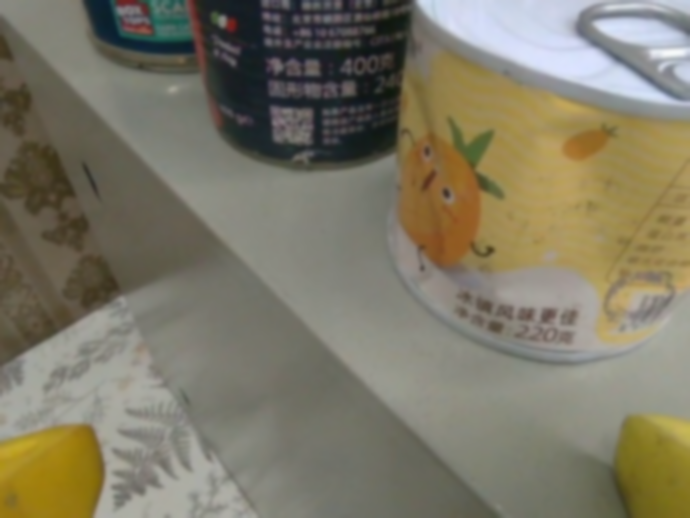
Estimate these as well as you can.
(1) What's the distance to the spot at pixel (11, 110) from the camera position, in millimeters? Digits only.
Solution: 409
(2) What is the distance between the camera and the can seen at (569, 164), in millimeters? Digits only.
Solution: 80
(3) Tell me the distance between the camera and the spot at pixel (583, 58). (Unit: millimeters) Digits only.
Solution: 80
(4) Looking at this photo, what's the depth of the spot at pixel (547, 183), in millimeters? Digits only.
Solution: 83
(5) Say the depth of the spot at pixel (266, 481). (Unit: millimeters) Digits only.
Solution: 283
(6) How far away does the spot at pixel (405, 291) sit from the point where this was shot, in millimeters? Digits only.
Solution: 125
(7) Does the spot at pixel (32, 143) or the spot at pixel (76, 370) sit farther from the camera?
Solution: spot at pixel (76, 370)
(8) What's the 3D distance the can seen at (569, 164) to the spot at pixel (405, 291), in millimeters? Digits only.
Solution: 54
